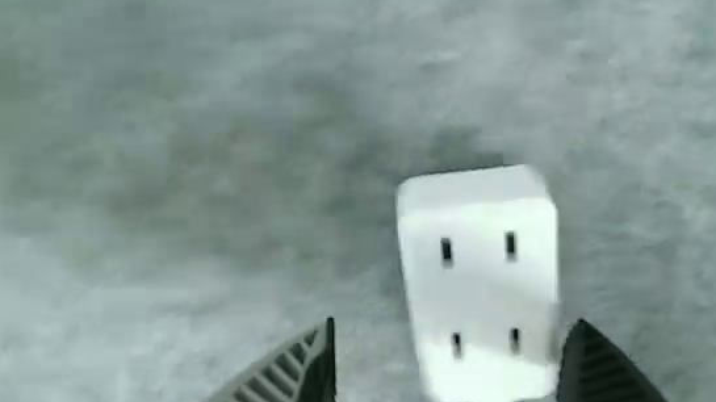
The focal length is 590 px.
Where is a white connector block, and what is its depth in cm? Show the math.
Position in the image: (478, 230)
Opposite edges: (407, 299), (558, 283)
Size in pixels = sqrt((558 - 407)^2 + (299 - 283)^2) = 152 px
True size: about 3.3 cm
Distance = focal length * true size / size in pixels = 590 * 3.3 / 152 = 12.8 cm
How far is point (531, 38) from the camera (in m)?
0.126
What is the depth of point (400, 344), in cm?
15.6
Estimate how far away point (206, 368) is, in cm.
15.6
